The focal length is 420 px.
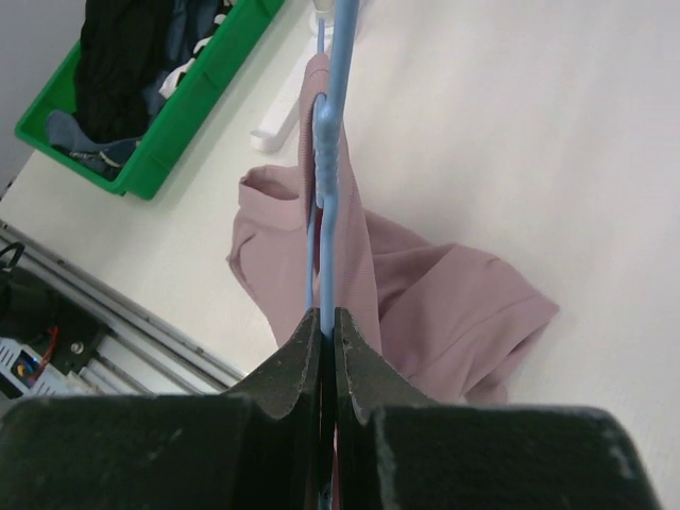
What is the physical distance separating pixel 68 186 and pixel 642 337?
700 mm

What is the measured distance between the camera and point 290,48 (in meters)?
0.540

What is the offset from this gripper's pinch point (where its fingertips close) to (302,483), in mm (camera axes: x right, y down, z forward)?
(-2, 13, -88)

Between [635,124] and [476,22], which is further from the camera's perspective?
[476,22]

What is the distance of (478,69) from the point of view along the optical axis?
17.39 inches

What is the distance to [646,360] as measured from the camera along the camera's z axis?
31.3cm

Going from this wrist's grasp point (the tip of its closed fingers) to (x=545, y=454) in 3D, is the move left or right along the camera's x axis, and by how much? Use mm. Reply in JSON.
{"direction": "right", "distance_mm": 19}

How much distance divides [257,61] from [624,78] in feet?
1.383

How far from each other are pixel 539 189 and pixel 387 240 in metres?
0.147

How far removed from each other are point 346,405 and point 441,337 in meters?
0.286

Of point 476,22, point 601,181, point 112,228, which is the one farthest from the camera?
point 112,228

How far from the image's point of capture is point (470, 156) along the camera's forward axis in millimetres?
413

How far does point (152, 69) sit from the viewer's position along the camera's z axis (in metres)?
0.502

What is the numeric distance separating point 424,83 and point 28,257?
570 mm

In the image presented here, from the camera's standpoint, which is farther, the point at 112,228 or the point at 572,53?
the point at 112,228

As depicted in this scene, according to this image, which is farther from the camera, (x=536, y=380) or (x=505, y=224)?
(x=505, y=224)

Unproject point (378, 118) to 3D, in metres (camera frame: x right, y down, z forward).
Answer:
(0.043, -0.156, 0.462)

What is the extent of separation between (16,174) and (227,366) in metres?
0.554

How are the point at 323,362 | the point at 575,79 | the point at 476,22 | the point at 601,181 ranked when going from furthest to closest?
the point at 476,22, the point at 575,79, the point at 601,181, the point at 323,362

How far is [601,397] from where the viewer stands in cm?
31.5

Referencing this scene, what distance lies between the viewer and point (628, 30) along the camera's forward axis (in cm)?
40.3

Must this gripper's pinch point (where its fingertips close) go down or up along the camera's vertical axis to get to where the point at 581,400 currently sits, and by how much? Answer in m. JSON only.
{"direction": "down", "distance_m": 0.089}

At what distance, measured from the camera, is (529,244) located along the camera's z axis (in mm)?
367

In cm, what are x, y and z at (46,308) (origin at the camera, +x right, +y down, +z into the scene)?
(-34.8, 5.9, 48.8)

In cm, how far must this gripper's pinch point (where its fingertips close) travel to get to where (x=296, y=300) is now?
23.7

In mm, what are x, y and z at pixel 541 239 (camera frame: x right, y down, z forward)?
(178, -17, 366)

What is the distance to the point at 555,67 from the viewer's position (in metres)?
0.414
